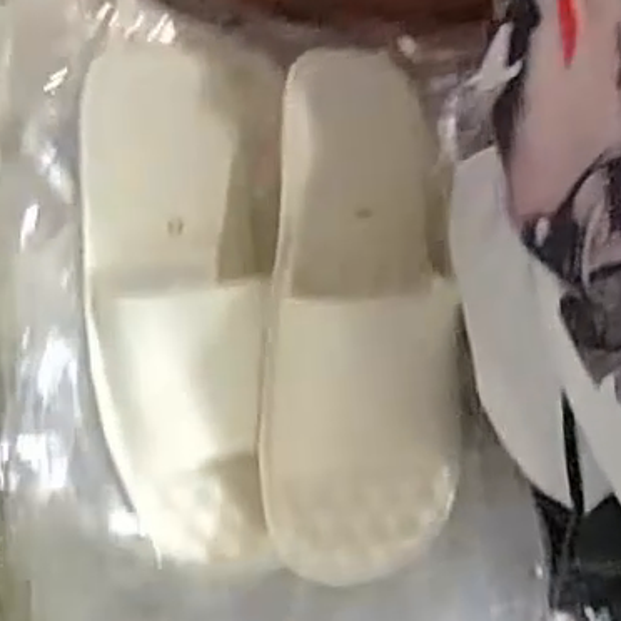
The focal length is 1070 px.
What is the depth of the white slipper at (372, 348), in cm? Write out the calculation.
Edge pixels: (362, 50), (362, 582)
Actual size across the line of sight ~ 27.2 cm
Size in the image = 582 - 50 = 532 px
Depth = focal length * actual size / size in the image = 1070 * 27.2 / 532 = 54.7 cm
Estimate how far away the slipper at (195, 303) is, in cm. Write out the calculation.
Edge pixels: (184, 45), (174, 561)
Actual size across the line of sight ~ 26.6 cm
Size in the image = sqrt((184 - 174)**2 + (561 - 45)**2) = 516 px
Depth = focal length * actual size / size in the image = 1070 * 26.6 / 516 = 55.2 cm
